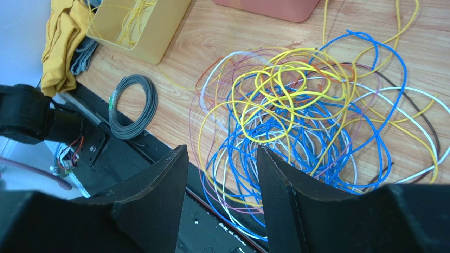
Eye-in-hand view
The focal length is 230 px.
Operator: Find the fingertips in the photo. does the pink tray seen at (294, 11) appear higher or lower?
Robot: Higher.
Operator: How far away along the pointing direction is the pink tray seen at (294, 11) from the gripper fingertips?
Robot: ~0.202 m.
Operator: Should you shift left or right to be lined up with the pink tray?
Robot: Right.
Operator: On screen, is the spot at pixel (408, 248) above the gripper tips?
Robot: No.
